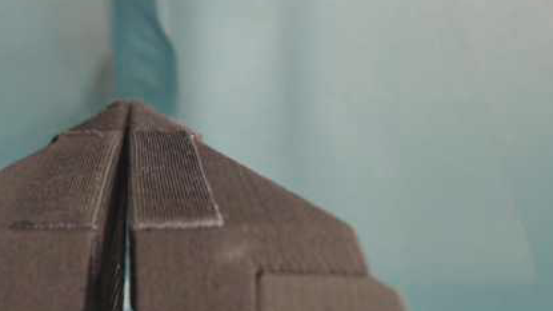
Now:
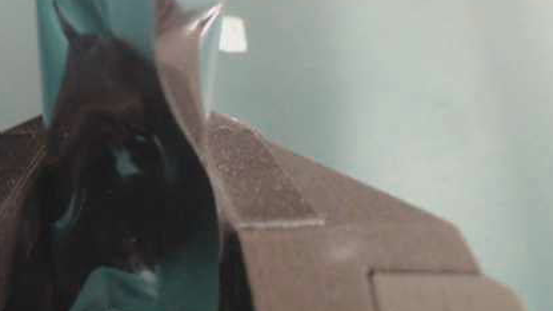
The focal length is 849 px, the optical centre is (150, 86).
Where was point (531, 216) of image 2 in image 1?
[300, 102]
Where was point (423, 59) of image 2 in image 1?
[259, 30]
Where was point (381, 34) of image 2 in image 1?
[240, 19]
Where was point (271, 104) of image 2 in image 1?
[184, 59]
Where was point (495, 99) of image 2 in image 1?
[292, 48]
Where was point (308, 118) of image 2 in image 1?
[201, 64]
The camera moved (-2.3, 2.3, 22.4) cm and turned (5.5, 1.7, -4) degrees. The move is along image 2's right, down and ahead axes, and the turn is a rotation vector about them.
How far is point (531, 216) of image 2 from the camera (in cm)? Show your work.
Same point in image 1: (300, 102)
Lens distortion: small
Without the rotation = (300, 102) rotated by (-5.5, -1.7, 4) degrees = (271, 193)
Shift in x = 271 − 531 = -260 px
Pixels from centre = 271 − 150 = 121 px
Depth = (focal length × move right − pixels from centre × move ahead) ÷ shift = (849 × (-2.3) − 121 × 22.4) ÷ (-260) = (-1952.7 − 2710.4) ÷ (-260) = -4663.1 ÷ (-260) = 17.9 cm
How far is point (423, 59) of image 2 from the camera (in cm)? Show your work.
Same point in image 1: (259, 30)
Lens distortion: small
Without the rotation = (259, 30) rotated by (-5.5, -1.7, 4) degrees = (234, 118)
Shift in x = 234 − 423 = -189 px
Pixels from centre = 234 − 150 = 84 px
Depth = (focal length × move right − pixels from centre × move ahead) ÷ shift = (849 × (-2.3) − 84 × 22.4) ÷ (-189) = (-1952.7 − 1881.6) ÷ (-189) = -3834.3 ÷ (-189) = 20.3 cm
